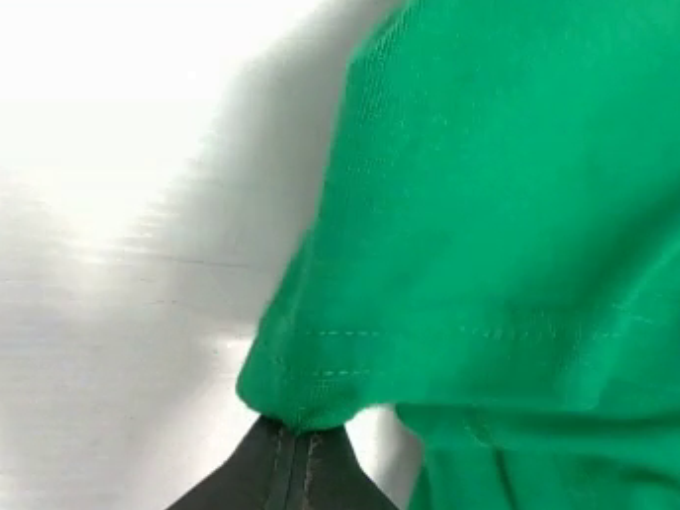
viewer distance to point column 121, row 159:
16cm
point column 358, row 267 depth from viewpoint:
16cm
far object point column 186, row 475 vs point column 546, row 99:
point column 186, row 475
3D dist point column 457, row 121 to point column 358, row 267:
4cm
